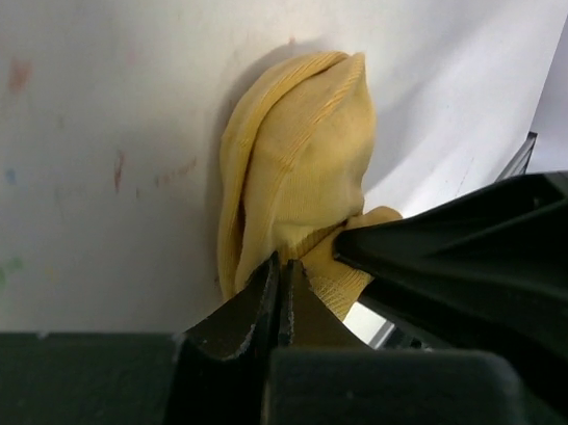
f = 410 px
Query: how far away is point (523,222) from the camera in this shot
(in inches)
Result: About 5.0 inches from the camera.
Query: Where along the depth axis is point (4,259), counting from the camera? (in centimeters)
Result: 8.3 centimeters, roughly.
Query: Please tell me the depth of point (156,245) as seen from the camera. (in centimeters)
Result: That's 11.1 centimeters.
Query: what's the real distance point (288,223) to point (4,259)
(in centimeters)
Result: Approximately 8.1 centimeters.
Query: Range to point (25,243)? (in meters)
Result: Roughly 0.085 meters.
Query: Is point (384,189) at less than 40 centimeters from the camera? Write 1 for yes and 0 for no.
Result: 1
